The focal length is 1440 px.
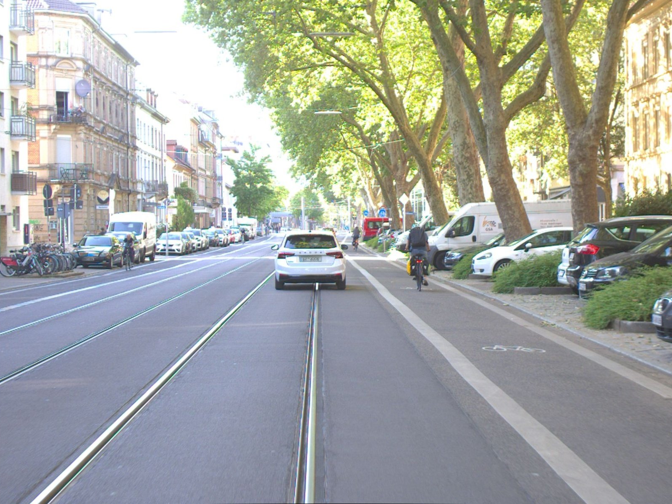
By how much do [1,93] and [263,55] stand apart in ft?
44.2

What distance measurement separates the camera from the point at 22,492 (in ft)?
26.6

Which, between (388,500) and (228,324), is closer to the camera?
(388,500)

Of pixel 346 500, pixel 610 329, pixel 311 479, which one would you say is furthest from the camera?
pixel 610 329

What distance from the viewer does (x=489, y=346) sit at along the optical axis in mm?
18380

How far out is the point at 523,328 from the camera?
2183 centimetres

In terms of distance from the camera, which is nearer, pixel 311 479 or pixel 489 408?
pixel 311 479

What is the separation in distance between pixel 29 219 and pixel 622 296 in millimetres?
54761

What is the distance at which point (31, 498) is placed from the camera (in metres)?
7.99

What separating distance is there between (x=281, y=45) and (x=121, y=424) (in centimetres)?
5335

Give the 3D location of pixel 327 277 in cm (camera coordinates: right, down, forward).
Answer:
(-20, 60, 3386)

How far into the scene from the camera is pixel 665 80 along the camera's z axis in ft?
238

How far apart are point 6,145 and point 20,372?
54867 mm

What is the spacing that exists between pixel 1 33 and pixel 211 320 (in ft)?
160

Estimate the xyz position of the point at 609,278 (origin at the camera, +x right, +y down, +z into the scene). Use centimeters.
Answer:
(474, 46, 2497)

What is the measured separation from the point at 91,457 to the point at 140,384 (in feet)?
13.3

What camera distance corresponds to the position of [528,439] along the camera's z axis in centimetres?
1032

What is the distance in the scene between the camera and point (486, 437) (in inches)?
409

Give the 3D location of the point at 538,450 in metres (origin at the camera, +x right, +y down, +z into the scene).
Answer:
(1.37, 1.34, 9.77)

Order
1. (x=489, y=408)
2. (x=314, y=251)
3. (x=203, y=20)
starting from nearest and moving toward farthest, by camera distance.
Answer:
(x=489, y=408) → (x=314, y=251) → (x=203, y=20)

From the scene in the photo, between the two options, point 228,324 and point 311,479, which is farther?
point 228,324

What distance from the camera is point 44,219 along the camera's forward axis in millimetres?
74522

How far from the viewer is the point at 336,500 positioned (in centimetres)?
778
